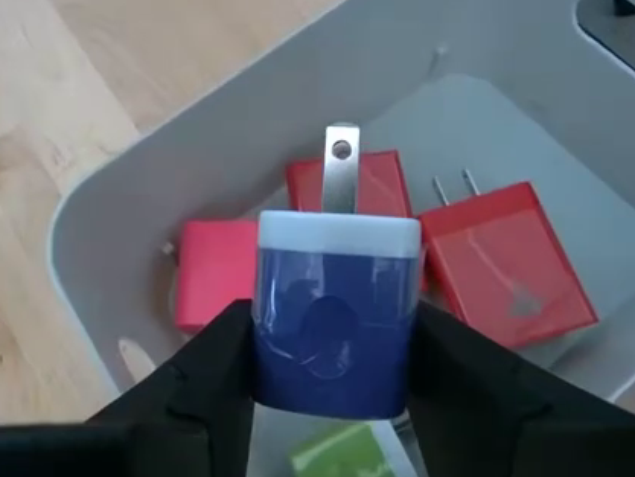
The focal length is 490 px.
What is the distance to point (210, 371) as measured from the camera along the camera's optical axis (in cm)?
7.1

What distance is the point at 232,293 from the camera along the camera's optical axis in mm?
166

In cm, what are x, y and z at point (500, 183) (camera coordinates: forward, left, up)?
(21.1, -7.5, 2.3)

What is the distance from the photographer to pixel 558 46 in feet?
0.612

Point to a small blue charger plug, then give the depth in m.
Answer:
(334, 313), 0.081 m

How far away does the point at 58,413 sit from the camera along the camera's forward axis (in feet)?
0.623

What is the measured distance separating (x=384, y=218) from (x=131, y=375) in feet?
0.274

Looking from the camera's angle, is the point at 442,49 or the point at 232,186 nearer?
the point at 232,186

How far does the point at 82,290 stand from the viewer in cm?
13.3

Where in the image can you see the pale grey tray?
(516,89)

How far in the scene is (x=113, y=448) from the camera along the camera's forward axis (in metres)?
0.034

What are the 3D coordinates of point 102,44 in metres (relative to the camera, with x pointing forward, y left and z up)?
(0.247, 0.113, 0.102)

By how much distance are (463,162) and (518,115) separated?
32 mm

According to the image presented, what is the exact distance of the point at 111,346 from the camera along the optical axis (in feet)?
0.417

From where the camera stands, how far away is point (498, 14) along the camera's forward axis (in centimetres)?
19.4

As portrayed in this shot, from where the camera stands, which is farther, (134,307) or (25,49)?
(25,49)

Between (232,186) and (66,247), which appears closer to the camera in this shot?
(66,247)

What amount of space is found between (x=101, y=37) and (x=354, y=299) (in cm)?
23.7
